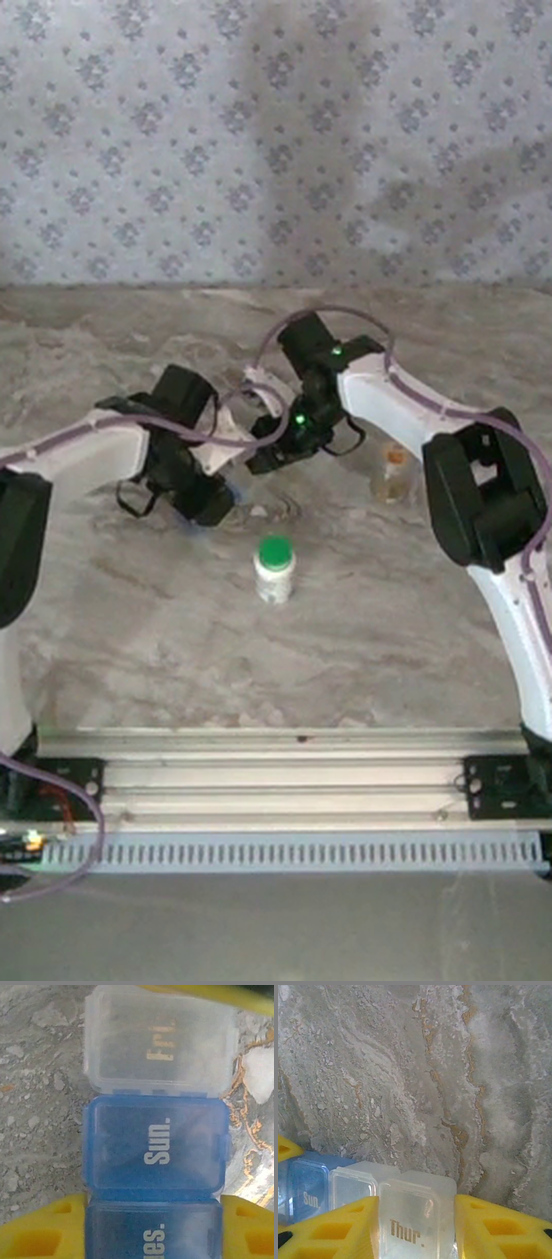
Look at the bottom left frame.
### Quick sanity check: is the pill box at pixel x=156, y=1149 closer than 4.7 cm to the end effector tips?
Yes.

